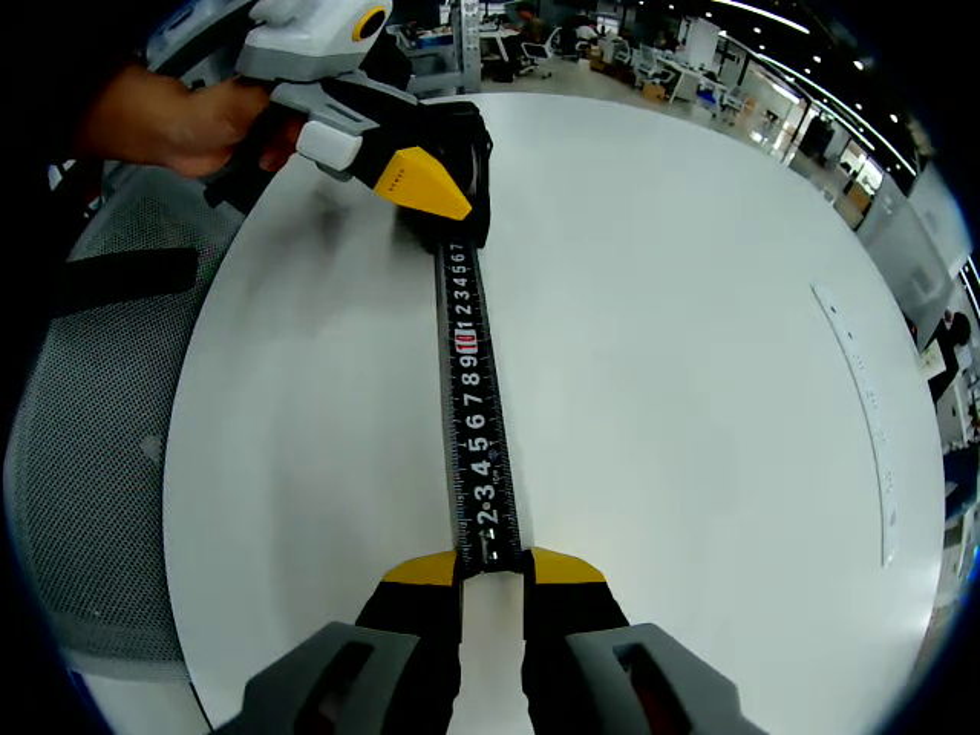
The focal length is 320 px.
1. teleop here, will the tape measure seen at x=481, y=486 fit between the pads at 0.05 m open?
yes
